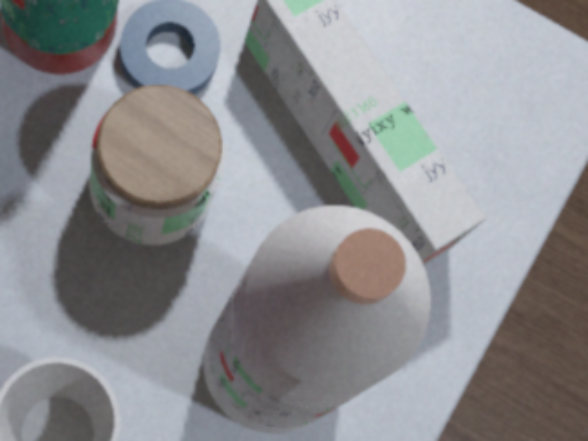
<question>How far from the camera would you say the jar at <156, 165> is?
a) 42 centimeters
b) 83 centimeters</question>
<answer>b) 83 centimeters</answer>
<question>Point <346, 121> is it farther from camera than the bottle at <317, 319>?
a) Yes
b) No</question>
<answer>a) Yes</answer>
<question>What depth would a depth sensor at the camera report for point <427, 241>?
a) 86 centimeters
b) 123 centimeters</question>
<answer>a) 86 centimeters</answer>
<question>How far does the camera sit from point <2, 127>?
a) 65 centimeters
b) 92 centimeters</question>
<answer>b) 92 centimeters</answer>
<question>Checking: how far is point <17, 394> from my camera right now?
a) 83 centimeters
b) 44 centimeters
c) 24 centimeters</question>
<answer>a) 83 centimeters</answer>
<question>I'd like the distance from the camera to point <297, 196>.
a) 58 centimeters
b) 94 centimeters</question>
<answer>b) 94 centimeters</answer>
